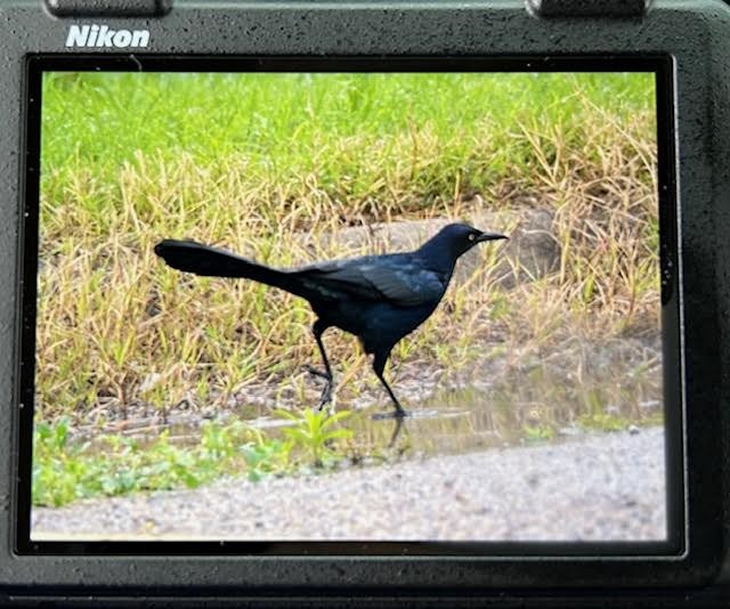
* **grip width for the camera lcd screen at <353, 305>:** 7 cm
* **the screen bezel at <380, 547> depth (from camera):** 20 cm
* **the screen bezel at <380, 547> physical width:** 7 cm
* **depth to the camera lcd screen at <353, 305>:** 20 cm
